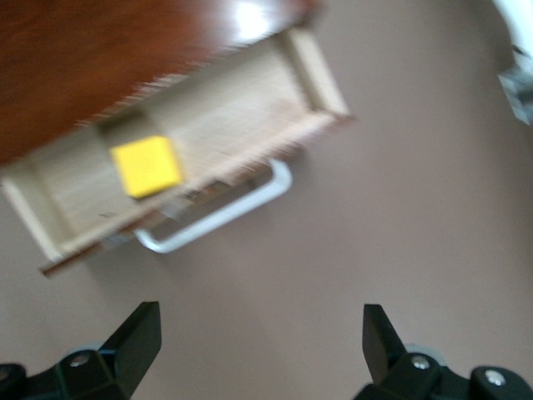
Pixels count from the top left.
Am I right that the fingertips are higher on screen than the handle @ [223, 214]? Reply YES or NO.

NO.

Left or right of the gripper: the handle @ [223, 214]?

Left.

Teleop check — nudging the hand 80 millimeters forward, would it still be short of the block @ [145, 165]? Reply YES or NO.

YES.

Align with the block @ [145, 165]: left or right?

Left.

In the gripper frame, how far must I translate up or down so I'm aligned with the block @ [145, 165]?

61 millimeters up.

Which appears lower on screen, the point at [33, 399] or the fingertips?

The point at [33, 399].

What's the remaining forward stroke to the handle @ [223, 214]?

206 millimeters.

